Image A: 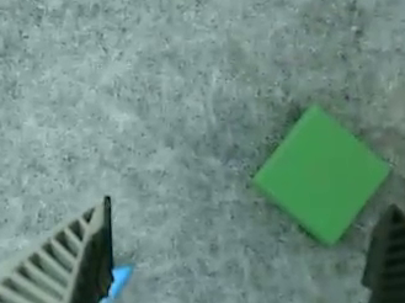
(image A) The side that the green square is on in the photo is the right.
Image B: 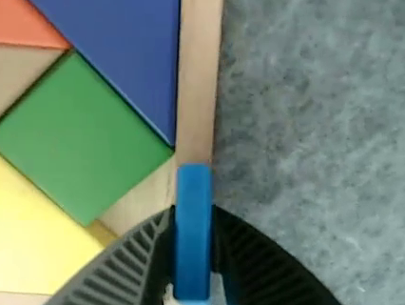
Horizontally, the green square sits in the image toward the left.
